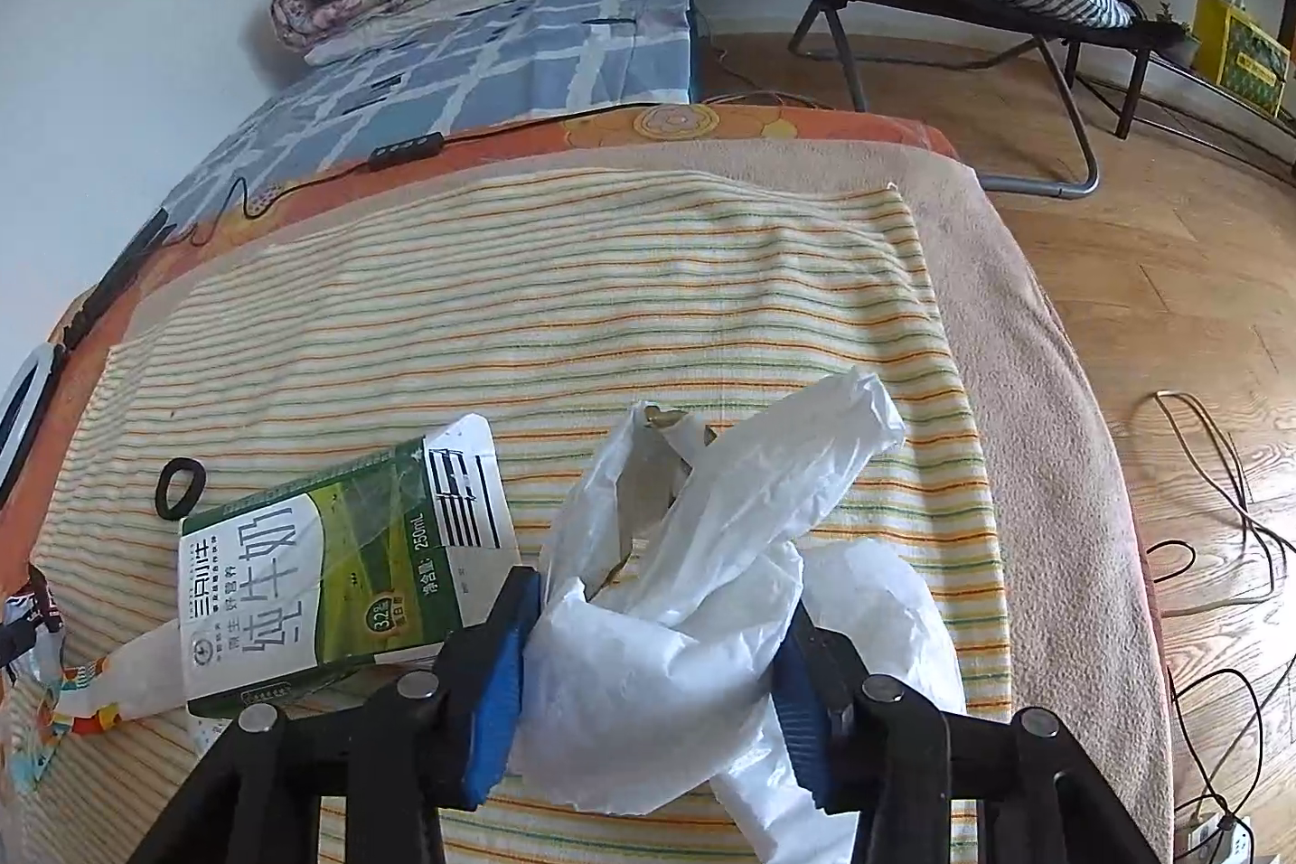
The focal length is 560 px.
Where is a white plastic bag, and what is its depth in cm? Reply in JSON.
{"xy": [645, 685], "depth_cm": 9.2}
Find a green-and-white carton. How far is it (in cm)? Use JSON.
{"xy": [314, 579], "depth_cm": 14.5}
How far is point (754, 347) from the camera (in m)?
0.204
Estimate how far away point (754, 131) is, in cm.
33.7
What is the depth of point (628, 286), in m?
0.229
